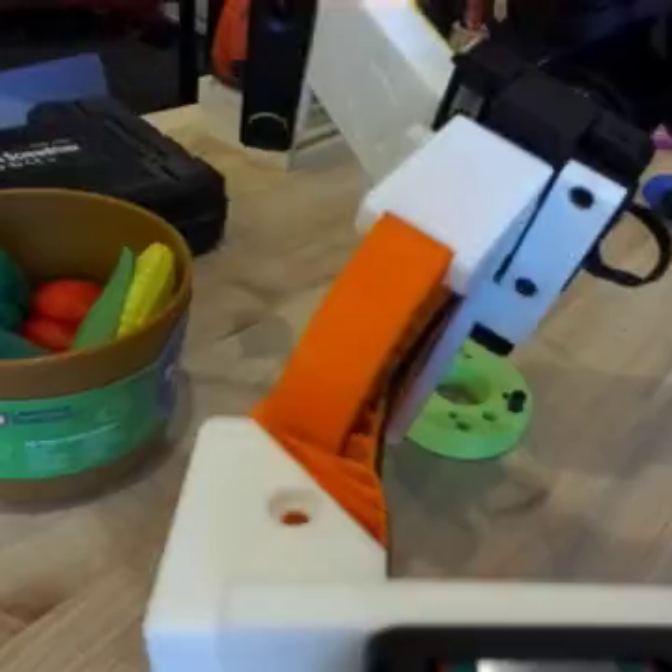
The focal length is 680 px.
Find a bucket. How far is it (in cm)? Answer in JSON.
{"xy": [25, 430], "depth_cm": 27.4}
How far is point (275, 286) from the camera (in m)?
0.48
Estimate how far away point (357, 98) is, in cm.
26.4
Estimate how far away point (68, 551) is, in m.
0.30
